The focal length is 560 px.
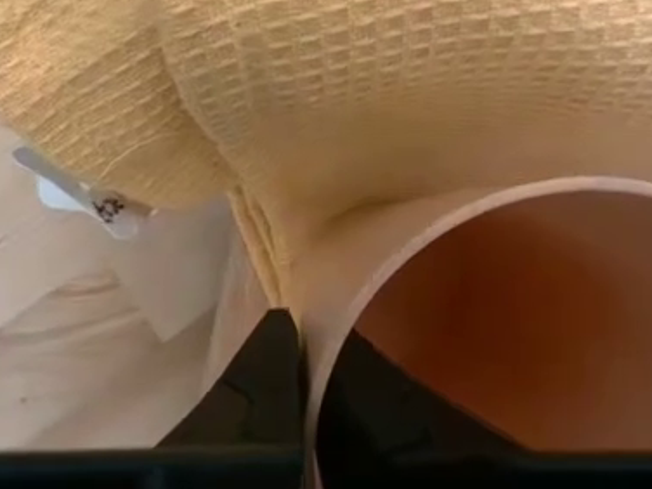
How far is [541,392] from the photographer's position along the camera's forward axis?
0.14m

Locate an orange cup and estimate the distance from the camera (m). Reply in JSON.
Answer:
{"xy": [540, 319], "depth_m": 0.145}

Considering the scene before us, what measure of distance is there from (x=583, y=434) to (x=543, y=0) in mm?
92

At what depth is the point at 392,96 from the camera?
96mm

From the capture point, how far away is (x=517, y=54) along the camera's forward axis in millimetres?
91

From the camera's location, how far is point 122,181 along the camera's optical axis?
4.32 inches

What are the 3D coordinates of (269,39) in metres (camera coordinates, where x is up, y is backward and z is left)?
(0.030, -0.082, 0.009)

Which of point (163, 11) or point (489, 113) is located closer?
point (163, 11)

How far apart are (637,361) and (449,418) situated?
0.08 metres

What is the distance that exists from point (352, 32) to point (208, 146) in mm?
39

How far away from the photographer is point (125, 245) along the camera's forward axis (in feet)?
0.78

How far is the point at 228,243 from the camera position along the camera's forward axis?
9.96 inches

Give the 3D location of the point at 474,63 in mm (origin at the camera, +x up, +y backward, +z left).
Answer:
(29, -92, -23)

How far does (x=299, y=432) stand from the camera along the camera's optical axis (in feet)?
0.20

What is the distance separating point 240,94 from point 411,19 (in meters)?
0.03

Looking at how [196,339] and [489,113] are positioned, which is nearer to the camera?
[489,113]

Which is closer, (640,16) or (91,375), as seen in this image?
(640,16)

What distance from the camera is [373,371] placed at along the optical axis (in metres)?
0.08

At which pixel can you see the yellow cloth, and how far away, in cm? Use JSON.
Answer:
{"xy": [401, 42], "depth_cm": 8.7}
